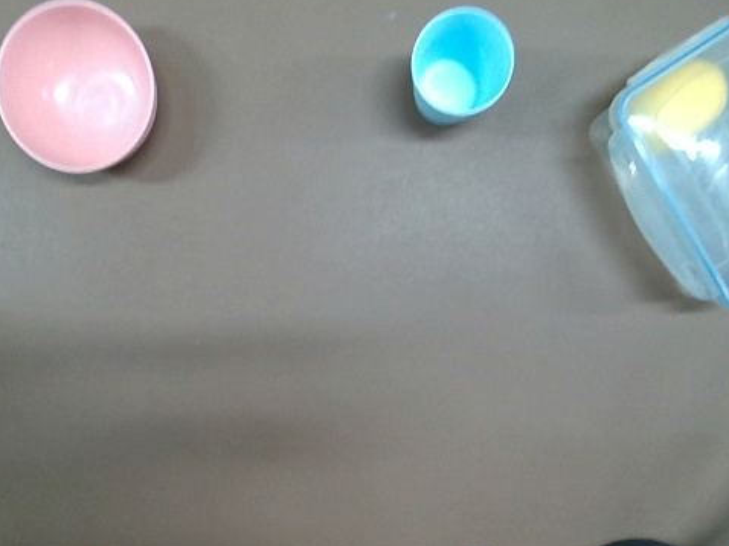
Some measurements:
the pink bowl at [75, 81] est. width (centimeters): 13.5
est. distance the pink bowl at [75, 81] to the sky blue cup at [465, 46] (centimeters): 33.7
